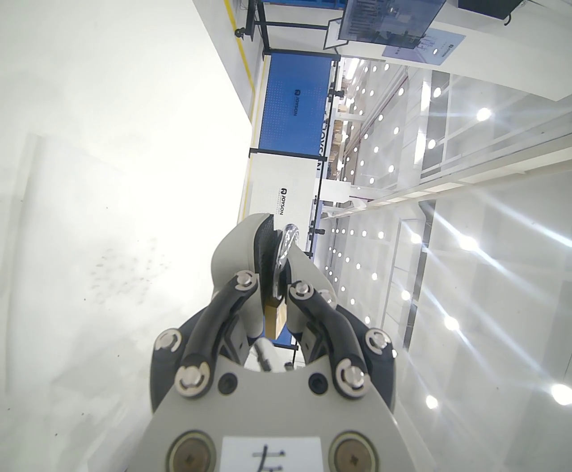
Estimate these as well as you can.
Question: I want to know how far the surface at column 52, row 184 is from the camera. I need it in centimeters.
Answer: 15.3cm

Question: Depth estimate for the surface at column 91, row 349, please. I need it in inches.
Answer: 8.6in

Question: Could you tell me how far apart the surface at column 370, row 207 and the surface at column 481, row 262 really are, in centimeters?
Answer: 354.1cm

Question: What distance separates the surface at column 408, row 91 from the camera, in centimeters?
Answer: 516.2cm

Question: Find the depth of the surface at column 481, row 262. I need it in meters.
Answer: 4.201m

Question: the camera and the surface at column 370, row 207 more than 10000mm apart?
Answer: no

